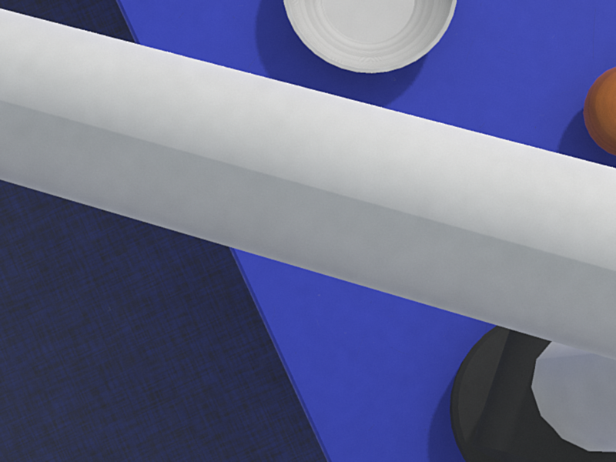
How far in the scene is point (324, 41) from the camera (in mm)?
1694

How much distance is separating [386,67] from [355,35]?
0.048 m

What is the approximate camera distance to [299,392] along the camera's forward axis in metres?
1.673

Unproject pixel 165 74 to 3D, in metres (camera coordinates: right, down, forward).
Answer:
(-0.065, -0.072, 1.053)

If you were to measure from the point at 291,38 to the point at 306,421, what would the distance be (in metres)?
0.974

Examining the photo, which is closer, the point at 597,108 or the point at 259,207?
the point at 259,207

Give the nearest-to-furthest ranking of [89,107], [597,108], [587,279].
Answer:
[587,279], [89,107], [597,108]

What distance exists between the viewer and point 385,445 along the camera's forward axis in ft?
5.469

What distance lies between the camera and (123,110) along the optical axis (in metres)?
1.048

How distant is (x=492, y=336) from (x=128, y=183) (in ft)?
2.089

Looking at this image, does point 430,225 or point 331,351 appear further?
point 331,351

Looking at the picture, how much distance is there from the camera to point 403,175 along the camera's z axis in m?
0.996

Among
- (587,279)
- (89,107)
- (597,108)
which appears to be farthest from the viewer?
(597,108)

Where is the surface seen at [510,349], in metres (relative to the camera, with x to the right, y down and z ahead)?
(0.130, 0.075, 1.467)

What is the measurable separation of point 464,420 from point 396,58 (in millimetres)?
270

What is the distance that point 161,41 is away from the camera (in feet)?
5.610

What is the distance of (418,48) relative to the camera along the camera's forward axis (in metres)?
1.685

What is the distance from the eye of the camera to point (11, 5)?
2685 millimetres

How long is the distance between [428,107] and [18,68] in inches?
26.44

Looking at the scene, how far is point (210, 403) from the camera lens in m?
2.618

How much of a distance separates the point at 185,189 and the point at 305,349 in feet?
2.134

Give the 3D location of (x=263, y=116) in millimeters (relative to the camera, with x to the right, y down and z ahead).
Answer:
(-20, -51, 1028)
